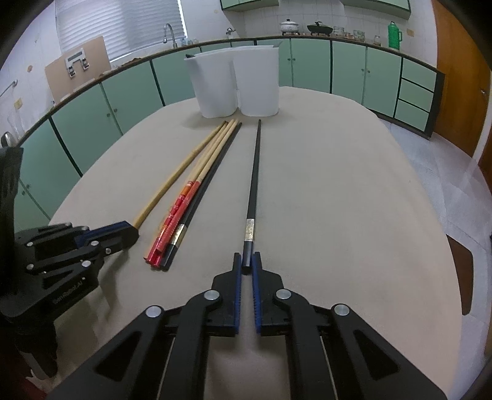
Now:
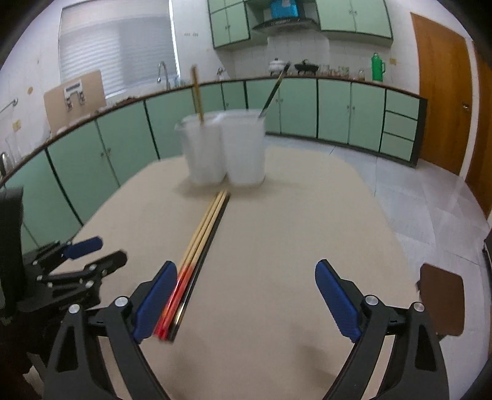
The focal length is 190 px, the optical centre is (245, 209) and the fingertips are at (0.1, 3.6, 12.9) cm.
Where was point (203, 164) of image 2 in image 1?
[213, 96]
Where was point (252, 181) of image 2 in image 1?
[265, 115]
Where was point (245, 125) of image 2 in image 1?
[260, 53]
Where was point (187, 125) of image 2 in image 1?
[196, 55]
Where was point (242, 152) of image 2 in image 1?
[255, 81]
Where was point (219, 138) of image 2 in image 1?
[231, 68]
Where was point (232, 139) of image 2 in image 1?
[245, 67]
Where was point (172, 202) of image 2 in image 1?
[178, 134]
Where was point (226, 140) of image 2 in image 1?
[238, 69]
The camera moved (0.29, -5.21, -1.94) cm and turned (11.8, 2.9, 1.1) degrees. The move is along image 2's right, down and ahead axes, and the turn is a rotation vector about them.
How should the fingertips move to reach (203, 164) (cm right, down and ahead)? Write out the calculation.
Same point in image 1: (213, 96)
Lens distortion: too large to triangulate
Estimated depth ≈ 32.5 cm
Right of the camera ≈ -7.5 cm
Down from the camera ≈ -7.9 cm
From the fingertips = (right, down, depth) - fingertips = (-7.5, -7.9, 32.5) - (0.1, 3.6, 12.9) = (-7.6, -11.5, 19.6) cm
Would the fingertips close on that exact spot? no
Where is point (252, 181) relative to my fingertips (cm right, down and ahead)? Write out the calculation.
Same point in image 1: (265, 115)
Lens distortion: too large to triangulate
Estimated depth ≈ 33.6 cm
Right of the camera = (x - centre x) × depth / focal length = (252 - 245) × 33.6 / 190 = 1.2 cm
Down from the camera = (y - centre y) × depth / focal length = (181 - 209) × 33.6 / 190 = -5.0 cm
From the fingertips = (right, down, depth) - fingertips = (1.2, -5.0, 33.6) - (0.1, 3.6, 12.9) = (1.1, -8.6, 20.7) cm
Would the fingertips close on that exact spot? no
